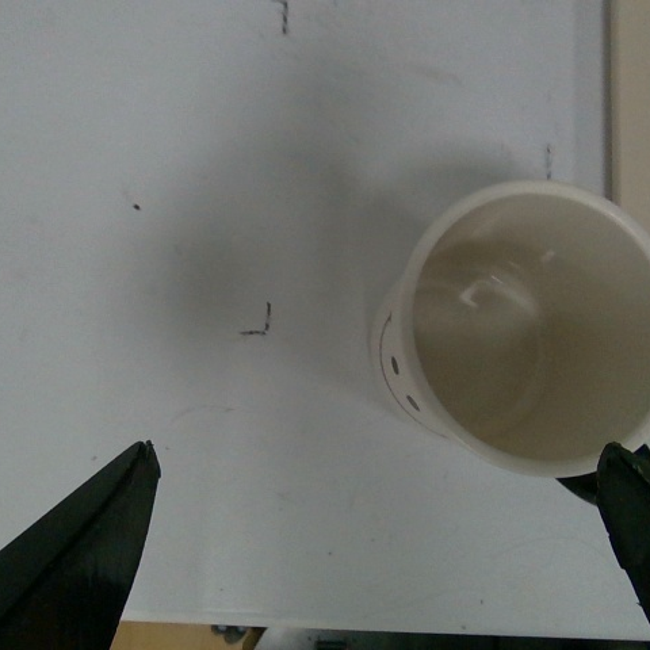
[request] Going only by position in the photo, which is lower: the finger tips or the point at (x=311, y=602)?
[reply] In the photo, the point at (x=311, y=602) appears lower than the finger tips.
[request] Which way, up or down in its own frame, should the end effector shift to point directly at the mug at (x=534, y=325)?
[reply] Shift down.
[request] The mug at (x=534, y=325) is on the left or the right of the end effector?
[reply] Right, as far as I can tell.
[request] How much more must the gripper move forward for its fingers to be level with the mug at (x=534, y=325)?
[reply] That'd be 14.8 centimetres.
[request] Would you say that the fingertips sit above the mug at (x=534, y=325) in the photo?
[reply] No.
